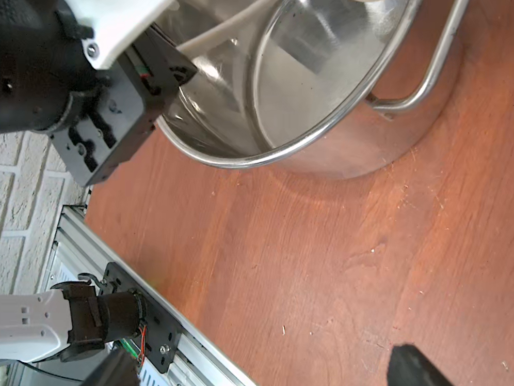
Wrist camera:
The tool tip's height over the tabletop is 0.270 m.
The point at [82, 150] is 0.258 m above the tabletop.
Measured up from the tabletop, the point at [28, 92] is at 0.289 m.
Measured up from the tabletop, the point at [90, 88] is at 0.266 m.
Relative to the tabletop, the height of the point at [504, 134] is 0.000 m.
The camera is 0.354 m above the tabletop.
